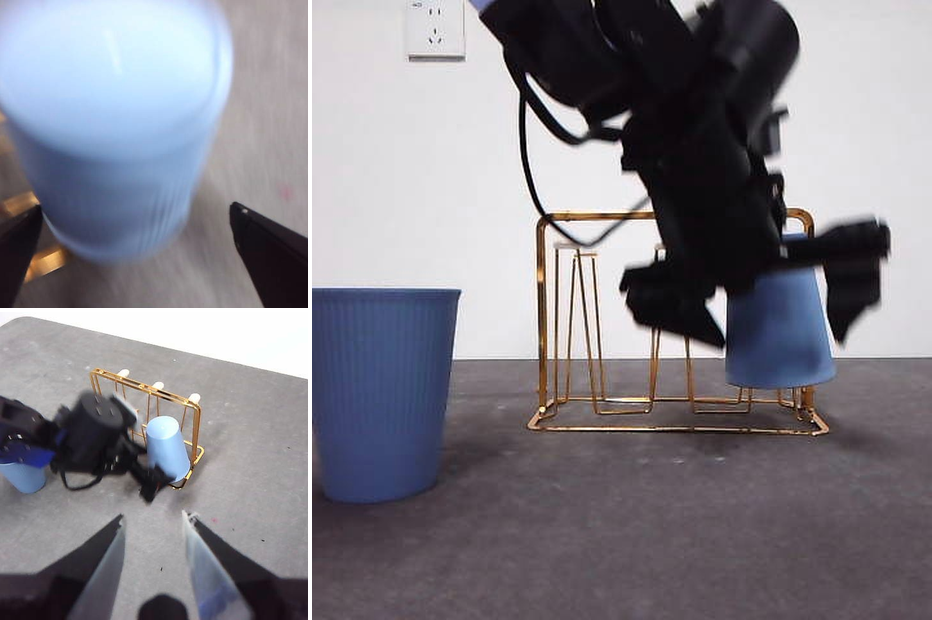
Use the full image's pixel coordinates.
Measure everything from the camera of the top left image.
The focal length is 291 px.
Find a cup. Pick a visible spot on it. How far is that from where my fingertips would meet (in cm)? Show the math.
Where the fingertips would meet: at (137, 213), depth ≈ 13.3 cm
Cup: at (113, 127), depth ≈ 21.8 cm
Forward = object depth - fingertip depth = 21.8 - 13.3 = 8.5 cm
Right of the fingertips ≈ -1.8 cm
Down from the fingertips ≈ -4.7 cm
Distance = sqrt(forward^2 + right^2 + down^2) = sqrt(8.5^2 + (-1.8)^2 + (-4.7)^2) = 9.9 cm
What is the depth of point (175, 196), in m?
0.222
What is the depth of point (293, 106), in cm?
29.0
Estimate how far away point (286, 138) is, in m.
0.267
